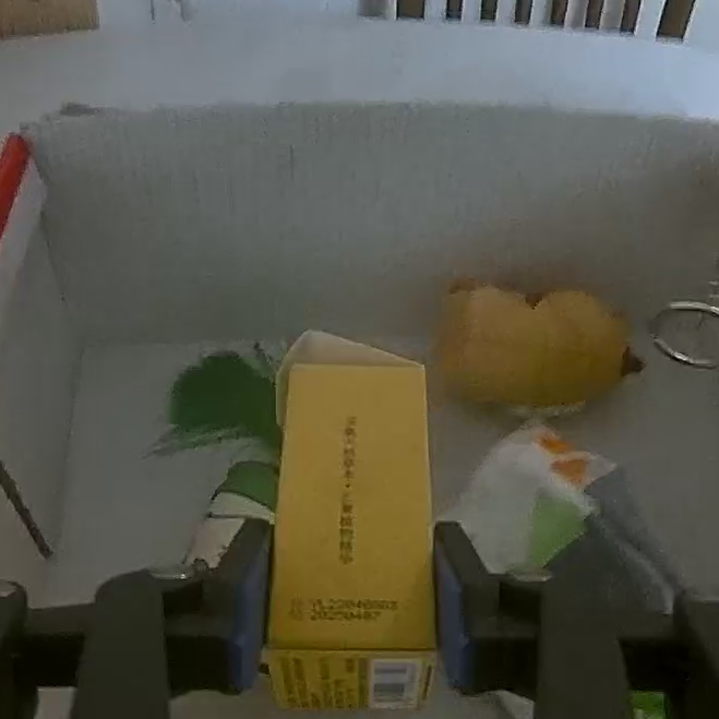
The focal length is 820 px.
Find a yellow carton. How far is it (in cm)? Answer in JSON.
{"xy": [352, 582], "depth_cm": 13.7}
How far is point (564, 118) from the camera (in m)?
0.26
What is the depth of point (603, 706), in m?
0.07
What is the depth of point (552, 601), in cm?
9.5
